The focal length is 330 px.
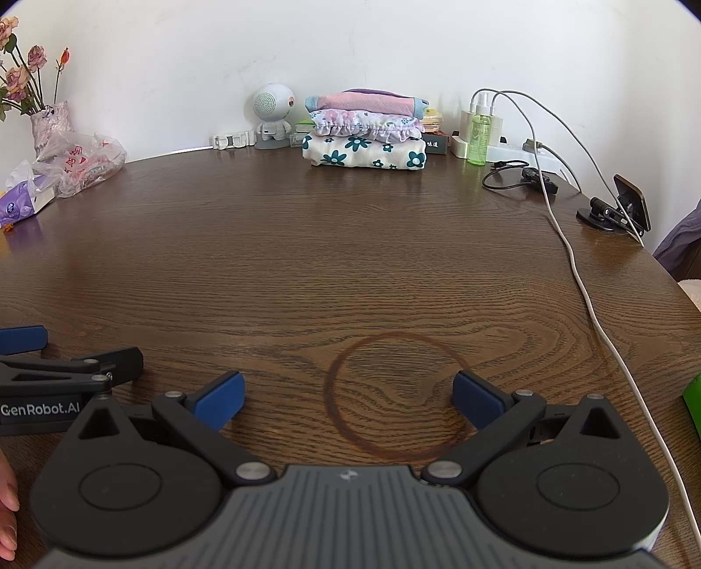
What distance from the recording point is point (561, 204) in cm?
37.9

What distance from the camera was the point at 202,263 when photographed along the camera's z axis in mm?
251

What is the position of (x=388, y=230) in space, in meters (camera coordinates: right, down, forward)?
(0.033, -0.061, 0.291)

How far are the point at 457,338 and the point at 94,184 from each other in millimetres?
758

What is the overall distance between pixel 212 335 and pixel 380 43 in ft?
2.039

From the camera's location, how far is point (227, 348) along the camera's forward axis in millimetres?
180

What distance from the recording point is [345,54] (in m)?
0.519

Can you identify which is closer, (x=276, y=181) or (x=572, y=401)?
(x=572, y=401)

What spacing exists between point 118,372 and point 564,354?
0.256 m

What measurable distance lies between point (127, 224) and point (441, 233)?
35.9 cm

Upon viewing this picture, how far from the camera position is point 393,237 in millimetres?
283

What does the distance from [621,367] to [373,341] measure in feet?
0.529

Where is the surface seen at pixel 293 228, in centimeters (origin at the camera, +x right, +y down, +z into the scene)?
(-5.3, -6.4, 29.5)

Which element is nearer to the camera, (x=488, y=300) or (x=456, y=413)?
(x=456, y=413)

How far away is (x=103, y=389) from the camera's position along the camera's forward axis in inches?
3.30

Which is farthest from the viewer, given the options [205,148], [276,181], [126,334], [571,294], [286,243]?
[205,148]

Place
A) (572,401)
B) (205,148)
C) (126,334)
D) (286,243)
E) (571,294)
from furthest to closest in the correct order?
(205,148)
(286,243)
(571,294)
(126,334)
(572,401)

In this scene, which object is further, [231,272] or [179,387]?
[231,272]

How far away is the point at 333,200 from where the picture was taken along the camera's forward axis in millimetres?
348

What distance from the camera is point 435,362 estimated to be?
172 millimetres

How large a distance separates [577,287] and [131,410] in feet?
0.976

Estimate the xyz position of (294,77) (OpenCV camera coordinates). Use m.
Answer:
(-0.116, -0.450, 0.553)

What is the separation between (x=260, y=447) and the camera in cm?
13.2
